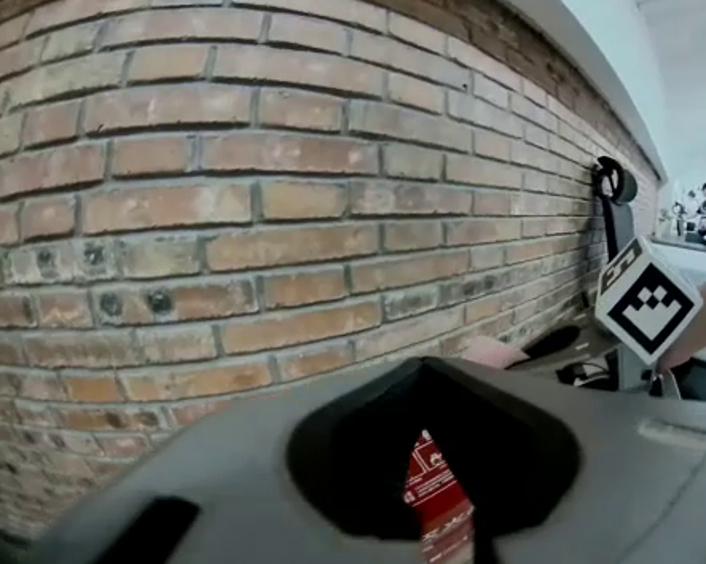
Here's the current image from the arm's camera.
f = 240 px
[request] Estimate the distance from the camera to pixel (475,180).
[reply] around 38.3 cm
[request] How long would a straight line from pixel (309,343) to pixel (453,325) be?
[reply] around 28.1 cm
[request] What is the distance between the camera and pixel (381,105)?
[reply] around 29.7 cm
[request] How far is pixel (381,105) away from pixel (467,161)?
[reply] around 18.9 cm
[request] Estimate the distance that separates pixel (303,266) and pixel (235,196).
[reply] around 12.6 cm
[request] Farther one, pixel (235,196) or pixel (303,266)?
[reply] pixel (303,266)
[request] Find the depth of pixel (453,325).
[reply] around 46.3 cm
